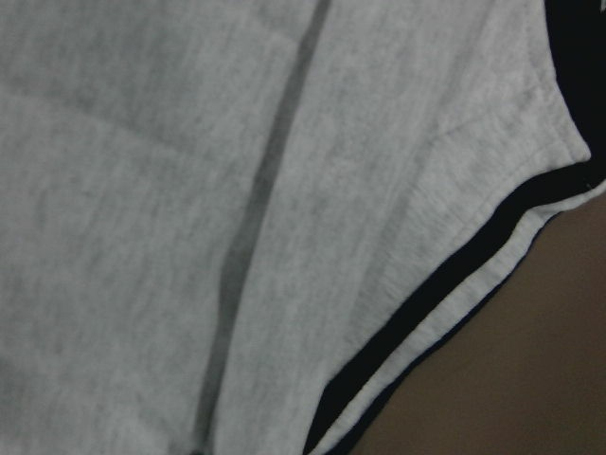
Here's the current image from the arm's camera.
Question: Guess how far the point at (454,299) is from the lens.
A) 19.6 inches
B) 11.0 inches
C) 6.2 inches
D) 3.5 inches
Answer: C

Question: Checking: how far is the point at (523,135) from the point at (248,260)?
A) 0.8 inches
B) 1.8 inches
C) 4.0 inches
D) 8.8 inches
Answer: C

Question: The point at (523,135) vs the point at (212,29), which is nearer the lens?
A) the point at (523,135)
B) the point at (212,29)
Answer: B

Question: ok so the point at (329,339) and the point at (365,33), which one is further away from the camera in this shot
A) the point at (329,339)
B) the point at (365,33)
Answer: A

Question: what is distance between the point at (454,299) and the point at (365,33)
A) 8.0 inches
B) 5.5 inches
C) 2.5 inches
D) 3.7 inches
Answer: D

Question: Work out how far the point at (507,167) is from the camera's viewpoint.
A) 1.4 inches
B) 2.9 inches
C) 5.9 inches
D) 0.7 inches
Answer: C

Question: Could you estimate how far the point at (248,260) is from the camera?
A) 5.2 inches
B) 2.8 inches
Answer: A

